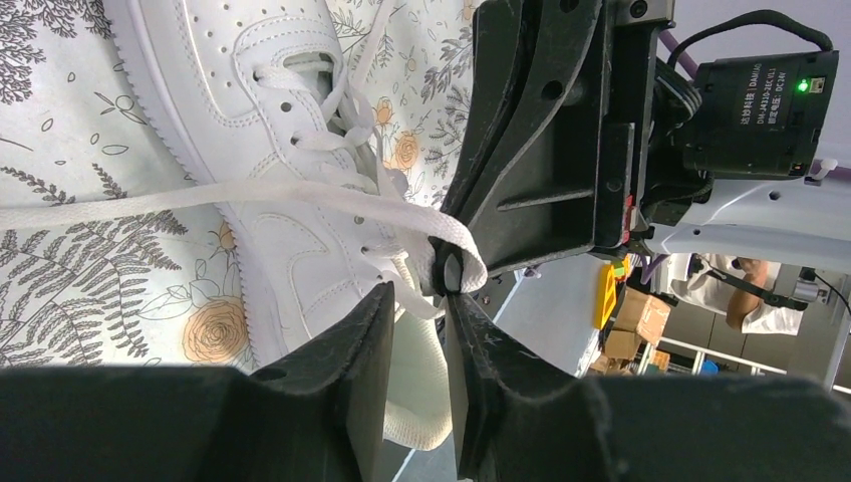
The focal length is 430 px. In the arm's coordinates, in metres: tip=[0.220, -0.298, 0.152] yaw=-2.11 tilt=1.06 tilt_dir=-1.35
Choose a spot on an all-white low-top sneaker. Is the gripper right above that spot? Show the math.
All-white low-top sneaker: at (258, 112)
Going straight down, the gripper lands at: (307, 268)
Error right in the image ≈ -0.012 m
Error up in the image ≈ 0.064 m
Image right, in the arm's axes = (cos(yaw), sin(yaw)) = (cos(-2.11), sin(-2.11)) = (-0.513, -0.858)
Image up, in the arm's axes = (-sin(yaw), cos(yaw)) = (0.858, -0.513)
Move = error right × image right + error up × image up = -0.012 × (-0.513, -0.858) + 0.064 × (0.858, -0.513) = (0.061, -0.023) m
Goal = tip + move = (0.220, -0.298) + (0.061, -0.023) = (0.281, -0.321) m
Distance to move = √(0.061² + (-0.023)²) = 0.065 m
Lined up (within 0.02 m)? 0.065 ≥ 0.02, so no
